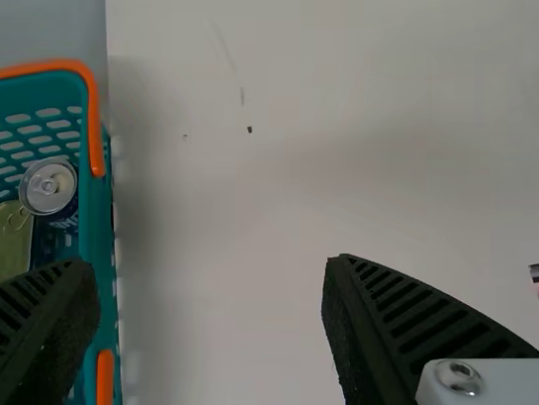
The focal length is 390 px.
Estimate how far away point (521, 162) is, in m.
0.302
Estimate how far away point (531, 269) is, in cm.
28.0
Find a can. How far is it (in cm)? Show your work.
Position in the image: (48, 187)
Edges: (48, 158), (48, 224)
Span in the image = 224 - 158 = 66 px
True span ≈ 5.8 cm
Distance = focal length · true span / span in the image = 390 · 5.8 / 66 = 34.3 cm
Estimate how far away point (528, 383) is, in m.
0.065
